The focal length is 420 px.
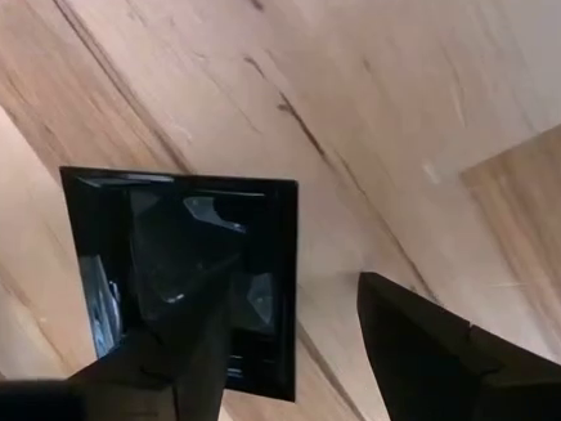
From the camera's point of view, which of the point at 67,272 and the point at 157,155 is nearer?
the point at 157,155

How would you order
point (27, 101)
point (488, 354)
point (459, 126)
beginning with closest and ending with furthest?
1. point (488, 354)
2. point (459, 126)
3. point (27, 101)

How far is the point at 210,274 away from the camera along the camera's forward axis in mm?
119

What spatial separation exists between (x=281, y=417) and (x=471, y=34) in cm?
12.0

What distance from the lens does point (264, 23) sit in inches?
3.73

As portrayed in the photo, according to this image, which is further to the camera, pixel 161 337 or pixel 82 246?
pixel 82 246

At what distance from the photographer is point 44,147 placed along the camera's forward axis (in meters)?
0.121

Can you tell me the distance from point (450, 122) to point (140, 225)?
85 mm

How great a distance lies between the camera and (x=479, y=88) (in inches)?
3.51

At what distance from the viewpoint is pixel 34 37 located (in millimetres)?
110

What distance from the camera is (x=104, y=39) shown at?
10.5 cm

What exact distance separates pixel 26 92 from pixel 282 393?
117 mm

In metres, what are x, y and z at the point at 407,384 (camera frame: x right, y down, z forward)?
(0.024, 0.033, 0.079)

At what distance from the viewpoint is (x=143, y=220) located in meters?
0.119

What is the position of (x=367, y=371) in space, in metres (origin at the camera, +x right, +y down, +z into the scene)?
(0.025, 0.046, 0.120)

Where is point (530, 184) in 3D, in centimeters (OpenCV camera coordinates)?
(5.5, -0.6, 9.3)

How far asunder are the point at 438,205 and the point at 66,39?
10.3 cm

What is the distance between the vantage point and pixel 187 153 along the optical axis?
11.0cm

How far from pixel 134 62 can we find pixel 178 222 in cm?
4.3

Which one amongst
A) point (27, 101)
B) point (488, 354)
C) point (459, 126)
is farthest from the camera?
point (27, 101)

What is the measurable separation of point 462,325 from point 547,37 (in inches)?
2.29

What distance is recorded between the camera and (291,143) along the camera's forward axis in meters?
0.103

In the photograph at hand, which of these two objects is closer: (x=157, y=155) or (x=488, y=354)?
(x=488, y=354)
